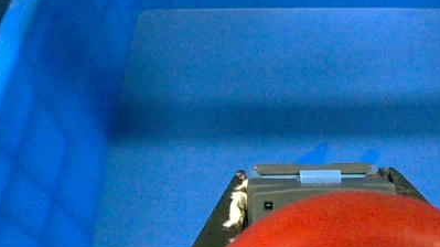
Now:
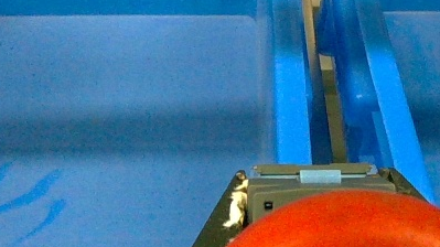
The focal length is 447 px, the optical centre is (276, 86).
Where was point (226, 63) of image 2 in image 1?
out of view
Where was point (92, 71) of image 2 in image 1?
[364, 58]
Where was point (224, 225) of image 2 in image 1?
on the gripper
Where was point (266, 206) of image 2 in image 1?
on the gripper
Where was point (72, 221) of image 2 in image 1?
hidden
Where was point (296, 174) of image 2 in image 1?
on the gripper
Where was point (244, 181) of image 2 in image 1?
on the gripper
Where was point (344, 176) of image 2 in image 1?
on the gripper
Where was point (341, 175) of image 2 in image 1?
on the gripper
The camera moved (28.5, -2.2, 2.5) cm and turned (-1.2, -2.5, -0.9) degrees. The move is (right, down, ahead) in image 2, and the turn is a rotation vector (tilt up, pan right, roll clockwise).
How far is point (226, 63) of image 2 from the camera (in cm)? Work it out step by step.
In image 1: out of view, so can't triangulate
Depth by eye ≈ 43.4 cm
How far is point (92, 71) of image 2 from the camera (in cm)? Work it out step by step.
In image 1: (364, 58)
Lens distortion: small
Without the rotation = (364, 58) rotated by (1.2, 2.5, 0.9) degrees = (385, 50)
Shift in x = 385 - 92 = 293 px
Pixels from centre = 385 - 276 = 109 px
Depth = (focal length * move right - pixels from centre * move ahead) / shift = (447 * 28.5 - 109 * 2.5) / 293 = (12739.5 - 272.5) / 293 = 12467 / 293 = 42.5 cm
